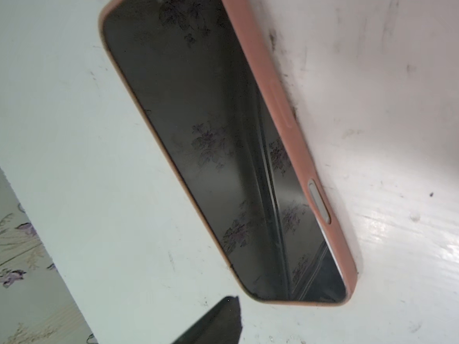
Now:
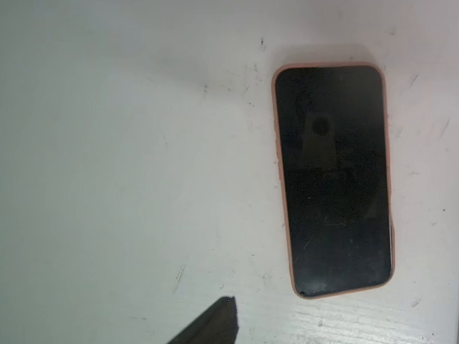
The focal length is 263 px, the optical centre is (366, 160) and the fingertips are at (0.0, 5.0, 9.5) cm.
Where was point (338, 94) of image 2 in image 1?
[183, 15]
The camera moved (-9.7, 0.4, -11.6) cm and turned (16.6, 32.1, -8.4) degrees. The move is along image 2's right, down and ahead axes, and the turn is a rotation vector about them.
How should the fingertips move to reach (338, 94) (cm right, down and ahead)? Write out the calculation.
Same point in image 1: (183, 15)
Lens distortion: small
Corrected for the turn = (183, 15) rotated by (-16.6, -32.1, 8.4) degrees = (-91, -25)
Parallax in x = -91 - 338 = -429 px
Pixels from centre = -91 - 366 = -457 px
Depth = (focal length · move right - pixels from centre · move ahead) / parallax = (263 · (-9.7) - (-457) · (-11.6)) / (-429) = (-2551.1 - 5301.2) / (-429) = -7852.3 / (-429) = 18.3 cm
Right of the camera ≈ -1.9 cm
Down from the camera ≈ -4.3 cm
Offset = (right, down, depth) - fingertips = (-1.9, -4.3, 18.3) - (0.0, 5.0, 9.5) = (-1.9, -9.3, 8.8) cm
Is that point where the fingertips would close? no
